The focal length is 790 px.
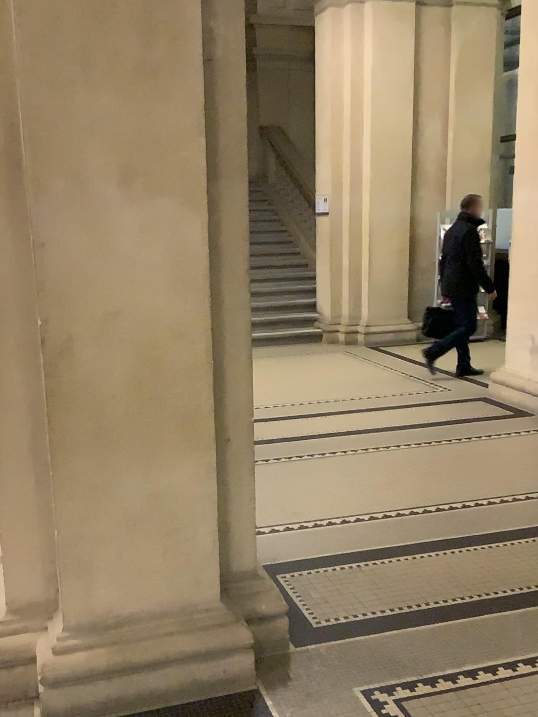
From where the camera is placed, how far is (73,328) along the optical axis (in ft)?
7.95

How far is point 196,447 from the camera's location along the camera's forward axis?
2.63 meters

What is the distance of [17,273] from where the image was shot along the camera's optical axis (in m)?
2.39

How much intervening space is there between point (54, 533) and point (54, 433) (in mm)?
361

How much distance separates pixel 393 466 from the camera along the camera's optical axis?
16.4 feet

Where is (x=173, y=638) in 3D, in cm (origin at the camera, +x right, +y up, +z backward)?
(-32, -94, -262)

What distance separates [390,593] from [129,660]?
125 centimetres

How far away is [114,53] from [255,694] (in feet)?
6.86

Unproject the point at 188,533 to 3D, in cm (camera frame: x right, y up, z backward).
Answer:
(-27, -59, -266)

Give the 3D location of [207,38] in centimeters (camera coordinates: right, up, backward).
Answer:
(-20, 103, -259)

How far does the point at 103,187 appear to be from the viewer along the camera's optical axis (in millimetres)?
2376

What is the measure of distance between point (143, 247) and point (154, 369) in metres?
0.39

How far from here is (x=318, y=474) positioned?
4867mm

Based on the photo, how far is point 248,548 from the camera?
2.90m

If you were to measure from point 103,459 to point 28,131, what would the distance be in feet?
3.34

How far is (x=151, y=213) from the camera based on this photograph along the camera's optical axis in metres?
2.46

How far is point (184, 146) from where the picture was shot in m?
2.54
